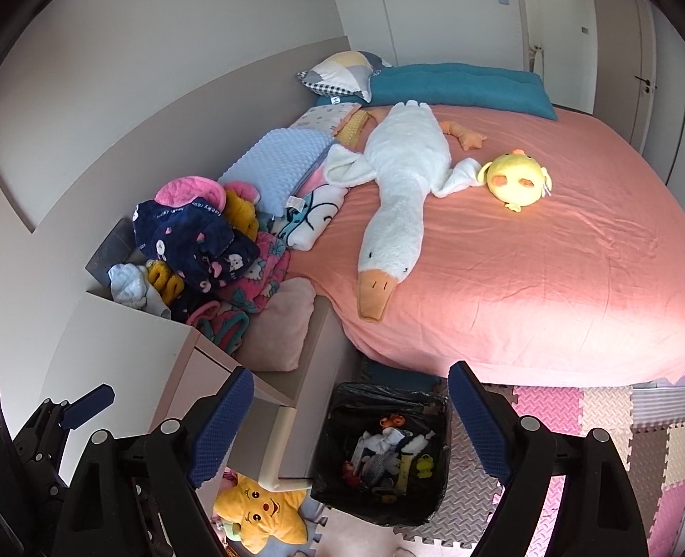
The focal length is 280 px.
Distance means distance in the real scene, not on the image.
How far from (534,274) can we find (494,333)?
172 mm

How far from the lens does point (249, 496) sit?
0.65 meters

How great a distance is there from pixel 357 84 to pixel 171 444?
164.4 centimetres

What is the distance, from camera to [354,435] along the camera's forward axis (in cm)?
77.9

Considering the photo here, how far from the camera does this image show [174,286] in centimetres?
52.1

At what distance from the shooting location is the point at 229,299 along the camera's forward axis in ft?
1.94

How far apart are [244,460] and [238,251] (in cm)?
45.2

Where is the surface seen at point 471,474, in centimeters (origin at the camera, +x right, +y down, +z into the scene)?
(40.0, 60.3, 64.1)

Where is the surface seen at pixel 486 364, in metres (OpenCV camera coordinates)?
(0.413, 0.242, 0.696)

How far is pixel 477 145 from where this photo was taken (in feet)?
2.87

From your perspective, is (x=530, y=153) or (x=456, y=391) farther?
(x=530, y=153)

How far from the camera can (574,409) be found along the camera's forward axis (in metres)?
0.64

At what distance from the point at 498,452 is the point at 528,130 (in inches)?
56.18

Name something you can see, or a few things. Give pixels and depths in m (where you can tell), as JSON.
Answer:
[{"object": "yellow chick plush", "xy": [517, 181], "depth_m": 0.627}, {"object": "black bag", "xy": [430, 502]}, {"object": "pink sheet", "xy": [555, 261], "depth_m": 0.542}, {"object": "white goose plush", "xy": [401, 188], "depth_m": 0.671}, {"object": "yellow star plush", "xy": [260, 511], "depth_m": 0.625}]

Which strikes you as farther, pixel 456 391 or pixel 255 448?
pixel 255 448

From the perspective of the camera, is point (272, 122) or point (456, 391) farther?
point (272, 122)

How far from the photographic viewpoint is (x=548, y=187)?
2.080 feet

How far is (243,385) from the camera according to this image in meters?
0.11
